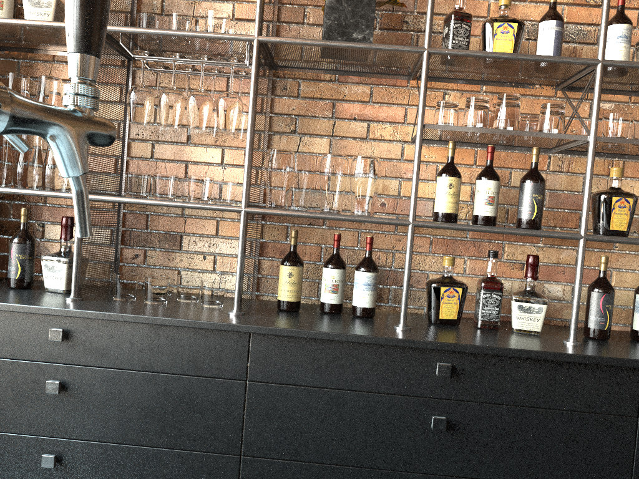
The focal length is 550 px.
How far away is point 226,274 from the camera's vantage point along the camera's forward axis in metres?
2.24

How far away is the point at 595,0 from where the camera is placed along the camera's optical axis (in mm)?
2137

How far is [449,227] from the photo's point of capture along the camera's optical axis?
1832 mm

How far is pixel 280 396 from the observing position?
5.76 ft

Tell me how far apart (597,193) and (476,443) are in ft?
3.16

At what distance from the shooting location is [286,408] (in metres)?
1.76

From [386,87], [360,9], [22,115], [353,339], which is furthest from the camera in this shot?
[386,87]

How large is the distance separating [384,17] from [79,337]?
1.62 metres

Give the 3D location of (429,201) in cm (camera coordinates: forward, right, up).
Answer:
(220, 44, 15)

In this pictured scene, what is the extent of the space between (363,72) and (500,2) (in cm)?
55

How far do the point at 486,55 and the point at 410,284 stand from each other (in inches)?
35.2

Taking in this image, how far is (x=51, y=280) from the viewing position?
6.57 ft

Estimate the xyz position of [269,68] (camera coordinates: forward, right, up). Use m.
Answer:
(2.20, -0.20, 0.68)

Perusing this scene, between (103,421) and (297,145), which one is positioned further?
(297,145)

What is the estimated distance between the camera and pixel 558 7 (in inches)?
84.8

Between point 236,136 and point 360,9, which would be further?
point 236,136

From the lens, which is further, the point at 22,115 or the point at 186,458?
the point at 186,458

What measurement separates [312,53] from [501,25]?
71 cm

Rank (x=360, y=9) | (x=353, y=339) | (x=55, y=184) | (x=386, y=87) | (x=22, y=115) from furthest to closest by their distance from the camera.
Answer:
(x=386, y=87), (x=55, y=184), (x=360, y=9), (x=353, y=339), (x=22, y=115)

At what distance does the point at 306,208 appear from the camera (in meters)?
2.06

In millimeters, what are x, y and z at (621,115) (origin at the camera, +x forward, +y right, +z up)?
(1857, 1013, 416)

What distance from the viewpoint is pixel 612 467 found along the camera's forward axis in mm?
1722

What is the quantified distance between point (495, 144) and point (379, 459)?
125 cm
